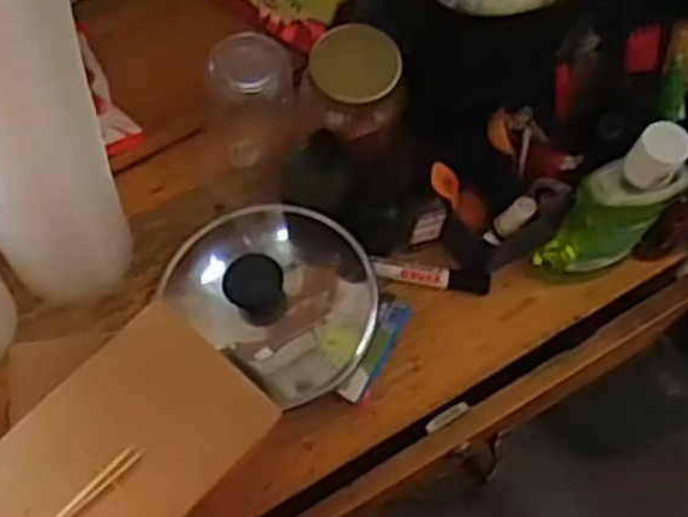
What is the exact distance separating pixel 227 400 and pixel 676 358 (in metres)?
0.670

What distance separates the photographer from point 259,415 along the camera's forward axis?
53.3 cm

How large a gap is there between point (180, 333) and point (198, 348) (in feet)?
0.048

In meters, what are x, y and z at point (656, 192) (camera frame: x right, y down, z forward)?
(0.203, -0.042, 0.598)

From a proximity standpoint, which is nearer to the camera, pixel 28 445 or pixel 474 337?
pixel 28 445

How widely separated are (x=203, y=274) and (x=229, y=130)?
0.131 meters

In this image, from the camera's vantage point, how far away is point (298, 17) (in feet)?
2.470

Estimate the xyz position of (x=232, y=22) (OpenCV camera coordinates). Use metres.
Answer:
(-0.097, -0.204, 0.769)

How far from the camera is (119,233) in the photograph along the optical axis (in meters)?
0.659

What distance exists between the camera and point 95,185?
0.579 metres

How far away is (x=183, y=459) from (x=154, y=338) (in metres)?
0.078

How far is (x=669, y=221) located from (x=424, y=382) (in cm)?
21.4

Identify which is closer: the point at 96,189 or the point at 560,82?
the point at 96,189

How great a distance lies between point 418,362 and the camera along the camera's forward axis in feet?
2.198

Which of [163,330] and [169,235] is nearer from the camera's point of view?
[163,330]

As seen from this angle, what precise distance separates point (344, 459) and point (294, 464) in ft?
0.133

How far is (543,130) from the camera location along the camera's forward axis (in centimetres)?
66.4

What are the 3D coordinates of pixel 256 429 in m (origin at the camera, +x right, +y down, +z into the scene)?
(-0.053, 0.104, 0.530)

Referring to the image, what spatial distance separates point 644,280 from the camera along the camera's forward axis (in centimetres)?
71.8

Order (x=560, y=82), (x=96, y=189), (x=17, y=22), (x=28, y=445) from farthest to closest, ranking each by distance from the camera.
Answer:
(x=560, y=82) > (x=96, y=189) > (x=28, y=445) > (x=17, y=22)

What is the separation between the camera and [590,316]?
70.2cm

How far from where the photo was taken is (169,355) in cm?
54.1

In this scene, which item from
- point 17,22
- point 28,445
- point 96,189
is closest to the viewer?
point 17,22
